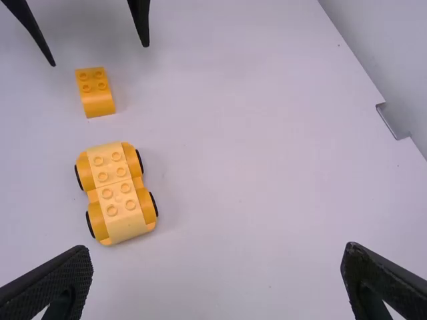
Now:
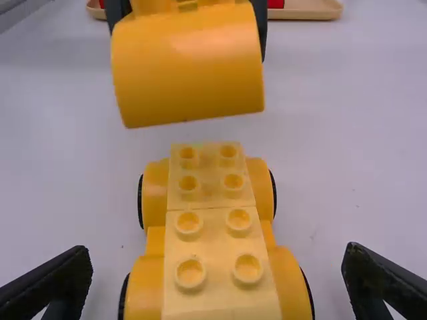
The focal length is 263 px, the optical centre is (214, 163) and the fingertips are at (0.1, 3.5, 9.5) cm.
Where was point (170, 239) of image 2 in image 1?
[101, 199]
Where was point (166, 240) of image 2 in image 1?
[99, 200]
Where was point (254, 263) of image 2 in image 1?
[132, 201]
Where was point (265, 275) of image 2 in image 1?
[136, 204]
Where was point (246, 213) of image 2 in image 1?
[127, 184]
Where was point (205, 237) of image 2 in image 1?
[113, 196]
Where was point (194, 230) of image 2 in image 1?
[109, 195]
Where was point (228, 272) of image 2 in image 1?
[124, 206]
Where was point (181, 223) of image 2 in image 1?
[103, 193]
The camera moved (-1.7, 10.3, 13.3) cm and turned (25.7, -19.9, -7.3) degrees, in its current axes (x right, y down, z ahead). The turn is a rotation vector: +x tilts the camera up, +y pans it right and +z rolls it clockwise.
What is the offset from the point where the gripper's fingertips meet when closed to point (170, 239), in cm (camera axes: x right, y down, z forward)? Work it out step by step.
Match in image 1: (101, 199)
Lens distortion: small
With the camera's turn undone = (101, 199) rotated by (-25.7, 19.9, 7.3) degrees = (178, 316)
Disparity in y = 316 − 239 = 77 px
Pixels from centre = 316 − 163 = 153 px
Depth = (focal length × move down − pixels from centre × move ahead) ÷ disparity = (263 × 10.3 − 153 × 13.3) ÷ 77 = (2708.9 − 2034.9) ÷ 77 = 674 ÷ 77 = 8.8 cm
Right of the camera = (x − centre x) × depth ÷ focal length = (170 − 214) × 8.8 ÷ 263 = -1.5 cm
Down from the camera = (y − centre y) × depth ÷ focal length = (239 − 163) × 8.8 ÷ 263 = 2.5 cm
From the fingertips = (right, down, depth) − fingertips = (-1.5, 2.5, 8.8) − (0.1, 3.5, 9.5) = (-1.6, -1.0, -0.7) cm
Is that point where the fingertips would close? maybe
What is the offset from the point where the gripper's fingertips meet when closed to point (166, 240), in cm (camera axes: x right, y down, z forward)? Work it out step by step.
Match in image 1: (99, 200)
Lens distortion: small
With the camera's turn undone = (99, 200) rotated by (-25.7, 19.9, 7.3) degrees = (176, 317)
Disparity in y = 317 − 240 = 77 px
Pixels from centre = 317 − 163 = 154 px
Depth = (focal length × move down − pixels from centre × move ahead) ÷ disparity = (263 × 10.3 − 154 × 13.3) ÷ 77 = (2708.9 − 2048.2) ÷ 77 = 660.7 ÷ 77 = 8.6 cm
Right of the camera = (x − centre x) × depth ÷ focal length = (166 − 214) × 8.6 ÷ 263 = -1.6 cm
Down from the camera = (y − centre y) × depth ÷ focal length = (240 − 163) × 8.6 ÷ 263 = 2.5 cm
From the fingertips = (right, down, depth) − fingertips = (-1.6, 2.5, 8.6) − (0.1, 3.5, 9.5) = (-1.7, -1.0, -0.9) cm
Is that point where the fingertips would close? maybe
